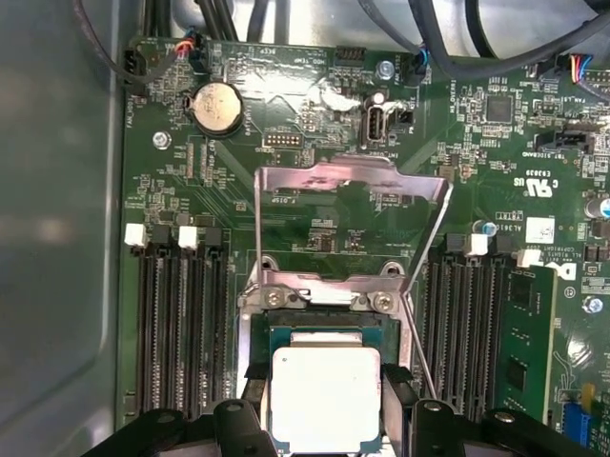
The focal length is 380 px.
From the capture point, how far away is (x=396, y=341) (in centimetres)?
16.6

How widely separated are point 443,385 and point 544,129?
0.124 meters

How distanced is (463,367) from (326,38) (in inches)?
6.46

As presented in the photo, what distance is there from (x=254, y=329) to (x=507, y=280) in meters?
0.111

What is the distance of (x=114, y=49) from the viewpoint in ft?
0.498

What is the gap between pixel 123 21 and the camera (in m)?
0.158

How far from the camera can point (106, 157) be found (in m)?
0.153

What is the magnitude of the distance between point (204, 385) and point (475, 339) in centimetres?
12.1

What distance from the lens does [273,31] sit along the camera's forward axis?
0.177 m

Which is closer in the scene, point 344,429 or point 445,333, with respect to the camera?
point 344,429

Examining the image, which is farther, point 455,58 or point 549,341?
point 455,58

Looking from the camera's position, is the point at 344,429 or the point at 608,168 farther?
the point at 608,168

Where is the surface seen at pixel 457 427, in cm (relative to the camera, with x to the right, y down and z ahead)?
(4.0, 5.0, 9.6)

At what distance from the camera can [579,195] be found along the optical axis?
16.9cm

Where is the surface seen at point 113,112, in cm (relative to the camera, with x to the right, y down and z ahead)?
(-8.0, -5.0, 15.6)

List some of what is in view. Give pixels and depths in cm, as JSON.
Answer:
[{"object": "green memory stick", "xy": [529, 332], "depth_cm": 14.7}, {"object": "cpu", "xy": [322, 399], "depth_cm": 14.2}, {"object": "coin battery", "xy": [216, 106], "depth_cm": 15.6}]

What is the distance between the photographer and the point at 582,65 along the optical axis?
0.487ft

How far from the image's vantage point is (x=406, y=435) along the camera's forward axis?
10.9 centimetres
